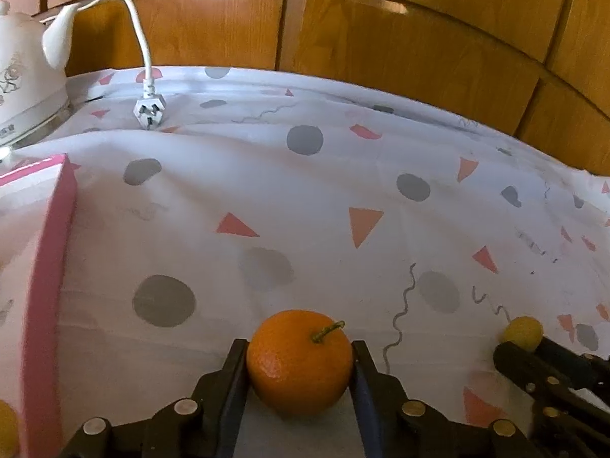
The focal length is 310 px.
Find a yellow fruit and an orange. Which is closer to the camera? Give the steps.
Yellow fruit: at (523, 331), depth ≈ 14.0 cm
Orange: at (297, 360), depth ≈ 9.4 cm
Compare the depths: 9.4 < 14.0
Answer: orange
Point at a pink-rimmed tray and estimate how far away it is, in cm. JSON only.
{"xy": [52, 277], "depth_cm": 12.3}
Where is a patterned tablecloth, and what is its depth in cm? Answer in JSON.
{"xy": [301, 216], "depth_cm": 19.4}
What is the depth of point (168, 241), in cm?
16.2
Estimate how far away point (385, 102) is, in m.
0.351
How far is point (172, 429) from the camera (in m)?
0.065
